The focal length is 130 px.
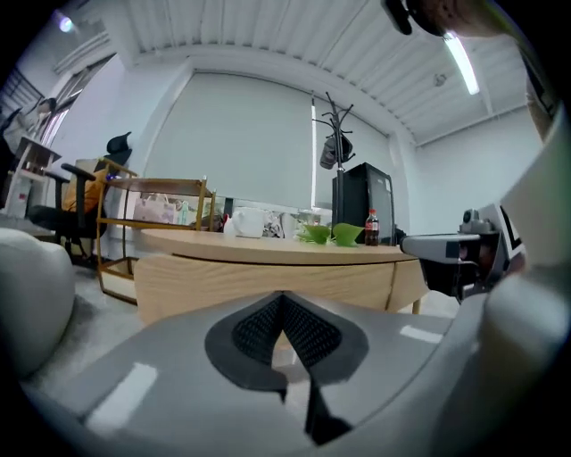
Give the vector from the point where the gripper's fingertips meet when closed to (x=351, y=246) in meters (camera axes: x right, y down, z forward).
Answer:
(0.172, 0.002, 0.228)

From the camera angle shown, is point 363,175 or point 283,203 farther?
point 283,203

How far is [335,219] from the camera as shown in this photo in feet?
3.459

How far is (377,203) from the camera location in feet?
3.011

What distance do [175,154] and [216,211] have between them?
2.409ft

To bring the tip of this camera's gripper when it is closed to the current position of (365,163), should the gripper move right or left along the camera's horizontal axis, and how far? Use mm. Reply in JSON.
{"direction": "right", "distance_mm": 631}

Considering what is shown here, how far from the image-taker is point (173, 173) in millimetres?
1028

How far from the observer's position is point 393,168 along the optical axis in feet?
6.771

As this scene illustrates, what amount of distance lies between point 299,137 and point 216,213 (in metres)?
1.298

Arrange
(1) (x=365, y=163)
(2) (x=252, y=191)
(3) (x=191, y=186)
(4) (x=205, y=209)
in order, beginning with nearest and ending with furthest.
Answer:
(3) (x=191, y=186), (1) (x=365, y=163), (4) (x=205, y=209), (2) (x=252, y=191)

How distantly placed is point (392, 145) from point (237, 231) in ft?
10.896

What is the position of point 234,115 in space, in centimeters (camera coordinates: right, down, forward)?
(-56.4, -125.6, 122.5)

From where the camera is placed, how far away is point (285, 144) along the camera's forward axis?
1396 mm

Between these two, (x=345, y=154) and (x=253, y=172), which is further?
(x=253, y=172)

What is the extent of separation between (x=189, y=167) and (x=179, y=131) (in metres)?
0.481

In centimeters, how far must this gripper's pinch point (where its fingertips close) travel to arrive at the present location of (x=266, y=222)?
95.4

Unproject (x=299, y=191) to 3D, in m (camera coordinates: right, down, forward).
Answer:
(0.165, -0.372, 1.412)

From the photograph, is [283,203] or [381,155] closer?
[283,203]

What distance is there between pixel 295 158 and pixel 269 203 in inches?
24.15

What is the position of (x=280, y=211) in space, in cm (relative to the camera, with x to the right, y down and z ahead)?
(-3.4, -14.3, 135.5)

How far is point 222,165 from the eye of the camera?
1182mm

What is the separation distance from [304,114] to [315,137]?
39.5 cm

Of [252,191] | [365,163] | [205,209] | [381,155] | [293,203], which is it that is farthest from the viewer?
[381,155]

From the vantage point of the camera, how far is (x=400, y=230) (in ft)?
5.501

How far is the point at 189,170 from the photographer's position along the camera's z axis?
1.081 metres

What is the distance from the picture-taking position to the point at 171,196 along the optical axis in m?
0.903
